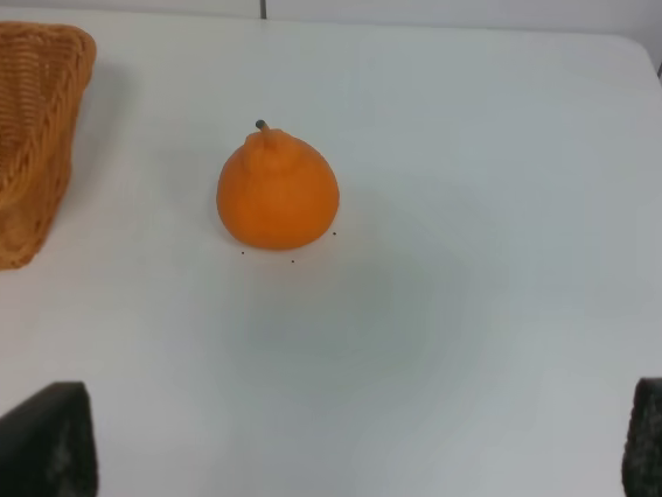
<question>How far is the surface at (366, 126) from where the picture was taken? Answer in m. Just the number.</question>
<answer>0.572</answer>
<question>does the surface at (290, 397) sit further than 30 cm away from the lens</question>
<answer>Yes.</answer>
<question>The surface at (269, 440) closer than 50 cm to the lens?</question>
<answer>Yes.</answer>
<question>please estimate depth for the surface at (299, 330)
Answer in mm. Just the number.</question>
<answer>430</answer>
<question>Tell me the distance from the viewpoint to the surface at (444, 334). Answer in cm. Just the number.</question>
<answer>42.6</answer>
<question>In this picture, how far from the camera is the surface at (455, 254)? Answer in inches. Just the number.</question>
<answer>18.6</answer>
